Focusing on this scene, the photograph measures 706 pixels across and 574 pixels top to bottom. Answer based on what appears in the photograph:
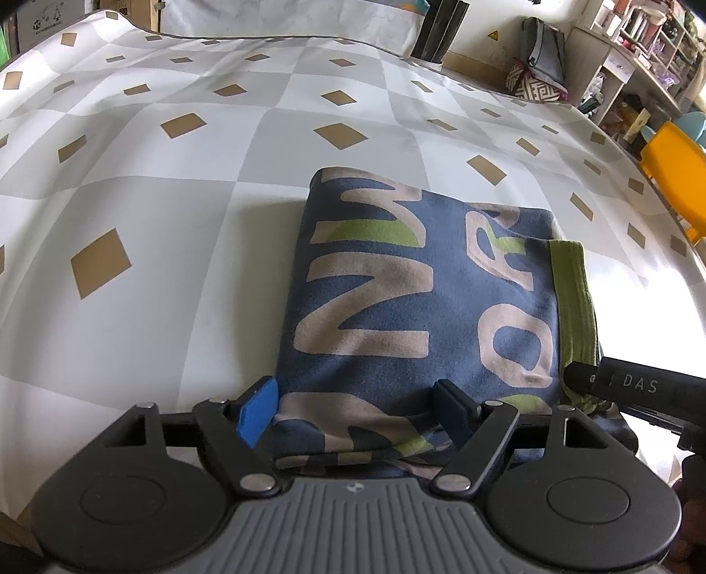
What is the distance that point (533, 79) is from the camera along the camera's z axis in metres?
1.364

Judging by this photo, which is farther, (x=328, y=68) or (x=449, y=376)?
(x=328, y=68)

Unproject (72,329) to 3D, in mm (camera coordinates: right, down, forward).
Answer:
(-173, 23, 150)

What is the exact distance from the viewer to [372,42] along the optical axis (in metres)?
1.272

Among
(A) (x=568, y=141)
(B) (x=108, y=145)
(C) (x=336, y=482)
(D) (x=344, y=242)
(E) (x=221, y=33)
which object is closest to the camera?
(C) (x=336, y=482)

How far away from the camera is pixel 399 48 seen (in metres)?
1.305

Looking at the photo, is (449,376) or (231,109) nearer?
(449,376)

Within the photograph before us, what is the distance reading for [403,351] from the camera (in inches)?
6.33

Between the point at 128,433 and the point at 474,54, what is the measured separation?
2231mm

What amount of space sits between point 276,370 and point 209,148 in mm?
225

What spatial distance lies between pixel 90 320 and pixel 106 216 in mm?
94

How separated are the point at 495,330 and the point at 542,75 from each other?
1.929 m

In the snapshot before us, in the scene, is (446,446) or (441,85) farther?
(441,85)

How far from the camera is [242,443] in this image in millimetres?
74

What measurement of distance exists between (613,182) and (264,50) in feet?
2.586

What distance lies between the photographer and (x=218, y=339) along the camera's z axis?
17.4 centimetres

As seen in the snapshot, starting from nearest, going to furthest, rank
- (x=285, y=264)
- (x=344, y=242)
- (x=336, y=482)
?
(x=336, y=482) < (x=344, y=242) < (x=285, y=264)

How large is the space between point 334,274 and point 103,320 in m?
0.145

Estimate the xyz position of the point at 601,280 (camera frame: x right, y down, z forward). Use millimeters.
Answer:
(276, -12, 295)

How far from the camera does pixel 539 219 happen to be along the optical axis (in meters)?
0.266

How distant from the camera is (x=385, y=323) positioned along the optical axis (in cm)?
16.7

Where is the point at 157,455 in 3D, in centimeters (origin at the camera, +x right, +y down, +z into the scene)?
(-4.6, 3.9, 6.1)

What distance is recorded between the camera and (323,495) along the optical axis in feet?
0.182
